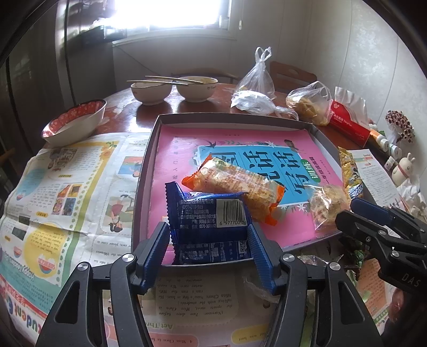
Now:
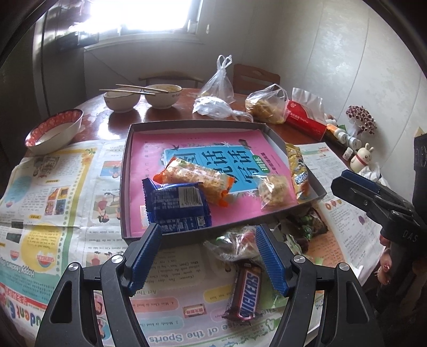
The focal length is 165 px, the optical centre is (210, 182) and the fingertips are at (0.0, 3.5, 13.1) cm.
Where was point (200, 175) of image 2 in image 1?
[244, 181]
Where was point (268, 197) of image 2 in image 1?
[324, 214]
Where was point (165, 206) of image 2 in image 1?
[195, 224]
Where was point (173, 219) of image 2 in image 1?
[205, 243]
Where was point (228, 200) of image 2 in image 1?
[276, 216]
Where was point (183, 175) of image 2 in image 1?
[221, 180]
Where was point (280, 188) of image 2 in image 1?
[337, 203]
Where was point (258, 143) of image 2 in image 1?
[305, 145]
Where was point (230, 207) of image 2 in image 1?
[278, 226]
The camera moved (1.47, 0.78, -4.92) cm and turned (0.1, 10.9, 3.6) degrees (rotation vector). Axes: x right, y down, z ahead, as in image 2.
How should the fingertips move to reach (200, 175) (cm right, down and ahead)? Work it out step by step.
In image 1: (244, 181)
Lens distortion: small
Without the rotation = (244, 181) rotated by (-0.1, -10.9, -3.6) degrees = (212, 180)
Parallax in x = 212 - 200 = 12 px
Pixels from centre = 212 - 210 = 2 px
Depth = (focal length * move right - pixels from centre * move ahead) / parallax = (165 * 1.47 - 2 * (-4.92)) / 12 = (242.55 - (-9.84)) / 12 = 252.39 / 12 = 21.0 cm
Right of the camera = (x - centre x) * depth / focal length = (200 - 210) * 21.0 / 165 = -1.3 cm
Down from the camera = (y - centre y) * depth / focal length = (175 - 182) * 21.0 / 165 = -0.9 cm
From the fingertips = (right, down, depth) - fingertips = (-1.3, -0.9, 21.0) - (0.0, 3.5, 13.1) = (-1.3, -4.4, 7.9) cm
Between the fingers? no
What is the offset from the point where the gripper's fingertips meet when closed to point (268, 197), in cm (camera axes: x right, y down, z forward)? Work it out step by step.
In image 1: (324, 214)
Lens distortion: too large to triangulate
Depth: about 21.0 cm
Right of the camera: about 7.8 cm
Down from the camera: about 1.9 cm
From the fingertips = (right, down, depth) - fingertips = (7.8, 1.9, 21.0) - (0.0, 3.5, 13.1) = (7.8, -1.6, 7.9) cm
Between the fingers? no
